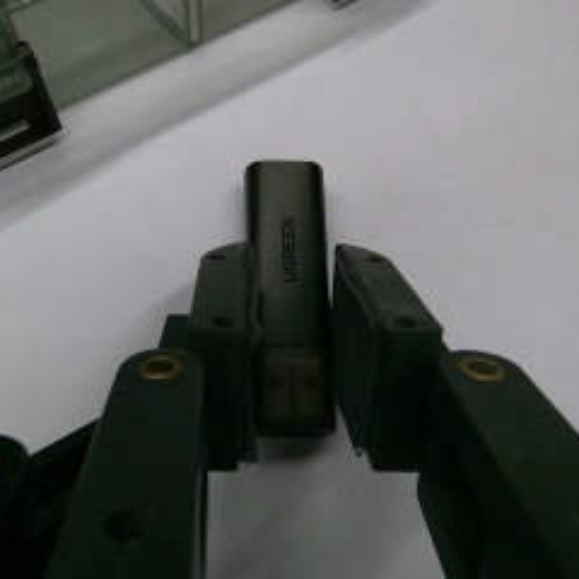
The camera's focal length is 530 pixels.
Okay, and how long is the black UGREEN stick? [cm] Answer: It comes to about 5.5 cm.
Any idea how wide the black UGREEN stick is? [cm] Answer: Just about 1.3 cm.
